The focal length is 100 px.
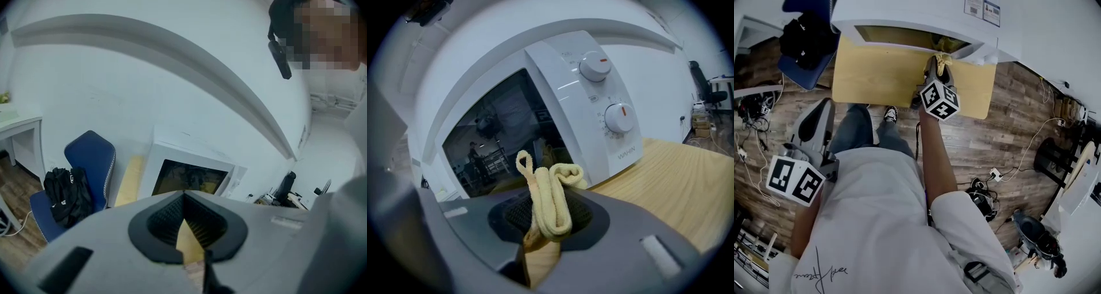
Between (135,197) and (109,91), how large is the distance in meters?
0.619

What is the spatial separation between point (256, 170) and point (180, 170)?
57.78 inches

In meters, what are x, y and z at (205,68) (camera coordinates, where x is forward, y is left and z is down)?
(0.577, -0.162, -0.562)

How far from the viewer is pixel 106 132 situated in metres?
0.536

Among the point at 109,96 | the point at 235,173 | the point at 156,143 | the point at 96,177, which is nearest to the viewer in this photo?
the point at 156,143

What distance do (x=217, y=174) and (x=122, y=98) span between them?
0.667 meters

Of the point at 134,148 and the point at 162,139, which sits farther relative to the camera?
the point at 134,148

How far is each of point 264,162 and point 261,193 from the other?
0.982 meters

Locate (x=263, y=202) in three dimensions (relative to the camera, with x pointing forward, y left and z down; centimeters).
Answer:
(158.2, -169.5, 117.4)

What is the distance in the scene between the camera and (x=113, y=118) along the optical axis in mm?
526

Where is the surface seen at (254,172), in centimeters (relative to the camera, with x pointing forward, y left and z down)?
(124.5, -105.0, 38.8)

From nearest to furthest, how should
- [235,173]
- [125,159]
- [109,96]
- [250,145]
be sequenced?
[235,173]
[109,96]
[125,159]
[250,145]

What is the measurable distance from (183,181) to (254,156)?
3.953 ft

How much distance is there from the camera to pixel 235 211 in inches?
2.49

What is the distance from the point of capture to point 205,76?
0.610 meters

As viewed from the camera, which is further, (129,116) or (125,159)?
(125,159)

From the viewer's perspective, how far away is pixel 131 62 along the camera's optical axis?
17.33 inches

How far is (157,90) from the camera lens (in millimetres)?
556

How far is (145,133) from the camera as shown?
62.3 cm

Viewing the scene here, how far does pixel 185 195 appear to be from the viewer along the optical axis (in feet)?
0.334

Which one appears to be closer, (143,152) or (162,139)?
(162,139)

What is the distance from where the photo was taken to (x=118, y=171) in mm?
648

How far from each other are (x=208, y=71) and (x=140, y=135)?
2.211ft
